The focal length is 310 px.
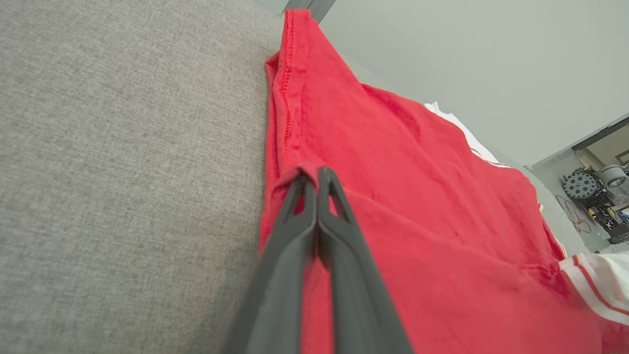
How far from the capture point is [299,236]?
0.077 m

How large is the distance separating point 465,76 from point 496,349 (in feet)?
2.278

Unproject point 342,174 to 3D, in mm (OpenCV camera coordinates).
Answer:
(19, -2, 211)

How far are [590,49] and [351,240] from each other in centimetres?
96.2

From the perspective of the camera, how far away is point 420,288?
19.2 cm

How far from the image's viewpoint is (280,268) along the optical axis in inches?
2.69

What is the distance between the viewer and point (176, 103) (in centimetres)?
15.9

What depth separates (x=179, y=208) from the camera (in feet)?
0.438

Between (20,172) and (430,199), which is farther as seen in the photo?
(430,199)

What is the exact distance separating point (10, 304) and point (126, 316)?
0.034 metres

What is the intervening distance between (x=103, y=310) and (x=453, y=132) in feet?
1.147

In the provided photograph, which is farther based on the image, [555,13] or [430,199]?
[555,13]

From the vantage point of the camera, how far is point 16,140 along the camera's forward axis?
0.355ft

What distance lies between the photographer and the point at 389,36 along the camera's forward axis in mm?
647

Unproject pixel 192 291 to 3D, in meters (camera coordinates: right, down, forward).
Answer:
(-0.048, 0.045, 0.121)

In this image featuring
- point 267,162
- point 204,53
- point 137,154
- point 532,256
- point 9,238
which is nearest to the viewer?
point 9,238

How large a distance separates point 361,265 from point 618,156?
16.425 feet

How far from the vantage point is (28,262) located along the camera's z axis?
0.095 m

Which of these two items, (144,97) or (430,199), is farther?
(430,199)

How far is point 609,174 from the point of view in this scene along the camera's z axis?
229.2cm

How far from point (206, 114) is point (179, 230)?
0.230ft

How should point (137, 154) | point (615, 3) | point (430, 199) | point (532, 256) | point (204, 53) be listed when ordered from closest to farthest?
point (137, 154), point (204, 53), point (430, 199), point (532, 256), point (615, 3)

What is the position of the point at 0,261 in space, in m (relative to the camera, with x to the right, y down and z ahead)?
(-0.100, 0.027, 0.091)
